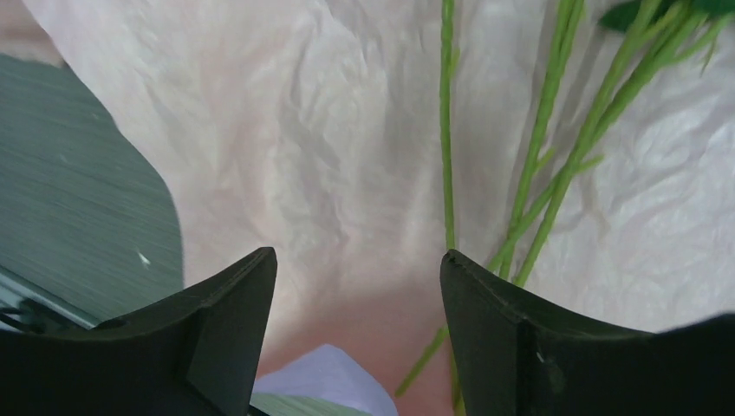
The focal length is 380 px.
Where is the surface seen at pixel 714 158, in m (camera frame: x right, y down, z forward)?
(0.148, -0.023, 0.157)

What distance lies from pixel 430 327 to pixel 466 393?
11.9 cm

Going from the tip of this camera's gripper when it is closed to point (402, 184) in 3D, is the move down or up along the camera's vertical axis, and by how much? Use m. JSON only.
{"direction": "up", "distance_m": 0.034}

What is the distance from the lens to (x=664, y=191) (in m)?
0.167

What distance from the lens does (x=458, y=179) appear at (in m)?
0.200

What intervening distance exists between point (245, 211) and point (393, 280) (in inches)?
4.51

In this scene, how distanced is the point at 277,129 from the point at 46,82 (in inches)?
9.44

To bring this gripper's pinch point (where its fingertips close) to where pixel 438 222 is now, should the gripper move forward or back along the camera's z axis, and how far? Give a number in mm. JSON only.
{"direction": "forward", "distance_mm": 61}

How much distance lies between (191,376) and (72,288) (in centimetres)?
42.0

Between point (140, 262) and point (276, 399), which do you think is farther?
point (140, 262)

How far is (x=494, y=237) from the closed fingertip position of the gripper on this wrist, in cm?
9.0

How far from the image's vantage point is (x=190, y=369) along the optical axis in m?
0.077

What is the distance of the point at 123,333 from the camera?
6.5 centimetres

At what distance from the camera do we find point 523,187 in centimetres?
18.6

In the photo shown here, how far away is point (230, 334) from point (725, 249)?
0.678ft

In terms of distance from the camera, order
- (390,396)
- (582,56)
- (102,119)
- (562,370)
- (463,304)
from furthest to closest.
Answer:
(102,119) → (390,396) → (582,56) → (463,304) → (562,370)

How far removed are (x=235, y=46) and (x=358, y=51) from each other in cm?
8.4

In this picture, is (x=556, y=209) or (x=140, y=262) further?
(x=140, y=262)

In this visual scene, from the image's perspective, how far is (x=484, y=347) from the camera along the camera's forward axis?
9.7 centimetres

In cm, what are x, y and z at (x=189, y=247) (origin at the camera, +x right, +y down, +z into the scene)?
(-14.0, 2.8, 30.0)

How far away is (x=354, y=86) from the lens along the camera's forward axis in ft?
0.677

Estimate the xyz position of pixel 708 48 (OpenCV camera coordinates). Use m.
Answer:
(0.137, -0.065, 0.147)

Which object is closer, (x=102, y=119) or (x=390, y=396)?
(x=390, y=396)

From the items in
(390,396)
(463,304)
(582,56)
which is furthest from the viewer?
(390,396)

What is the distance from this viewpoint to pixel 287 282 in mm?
264

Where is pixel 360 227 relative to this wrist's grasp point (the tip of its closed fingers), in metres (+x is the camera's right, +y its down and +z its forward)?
(0.001, -0.009, 0.082)

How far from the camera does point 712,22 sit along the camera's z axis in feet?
0.473
